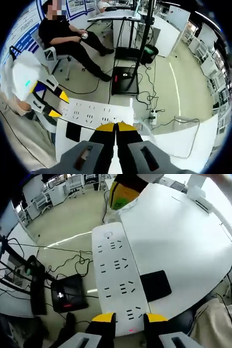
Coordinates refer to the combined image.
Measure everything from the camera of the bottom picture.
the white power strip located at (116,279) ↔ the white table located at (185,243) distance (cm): 22.6
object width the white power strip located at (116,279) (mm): 74
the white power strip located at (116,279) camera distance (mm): 143
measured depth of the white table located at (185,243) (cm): 21.4
